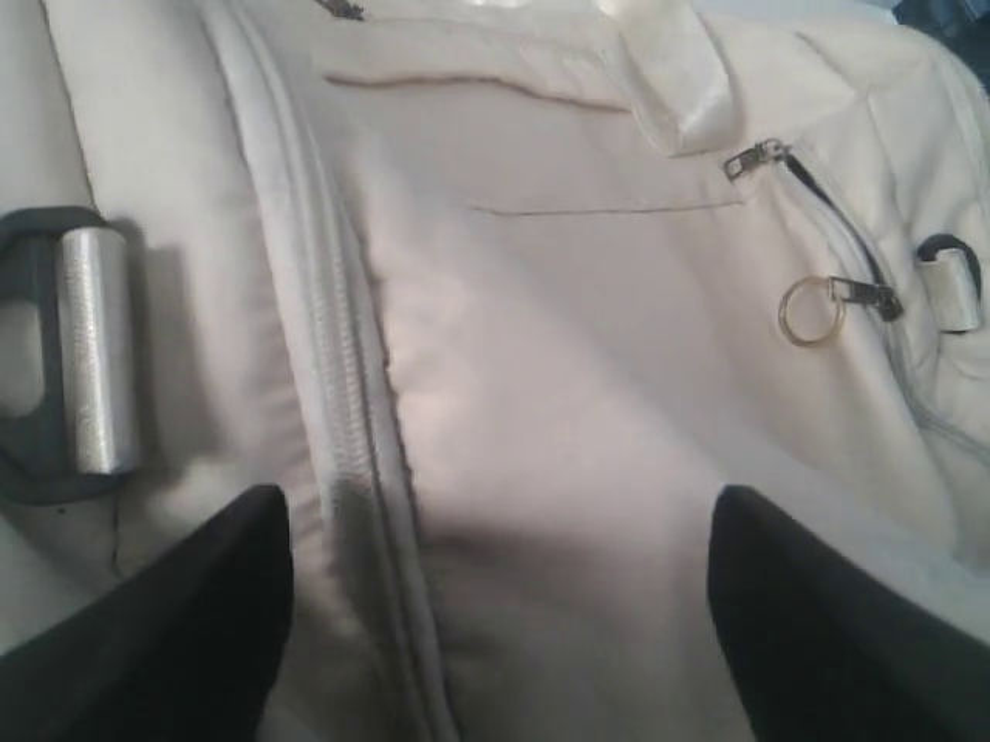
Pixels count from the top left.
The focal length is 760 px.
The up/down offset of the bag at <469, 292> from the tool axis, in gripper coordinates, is 3.0 cm up.
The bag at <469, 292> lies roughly 4.6 cm from the fingertips.
